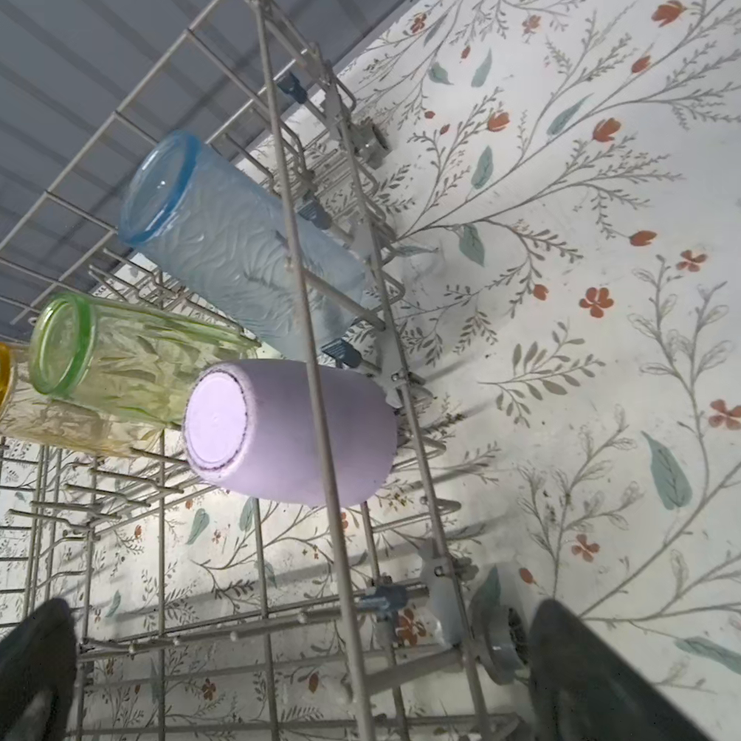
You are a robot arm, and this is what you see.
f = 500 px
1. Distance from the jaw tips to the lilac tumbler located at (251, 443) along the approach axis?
Roughly 11.5 centimeters
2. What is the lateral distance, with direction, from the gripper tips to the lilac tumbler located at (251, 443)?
2.0 centimeters to the left
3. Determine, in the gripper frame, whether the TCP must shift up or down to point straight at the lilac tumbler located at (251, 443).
Down
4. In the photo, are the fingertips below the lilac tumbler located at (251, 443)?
Yes
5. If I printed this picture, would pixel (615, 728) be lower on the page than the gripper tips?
Yes
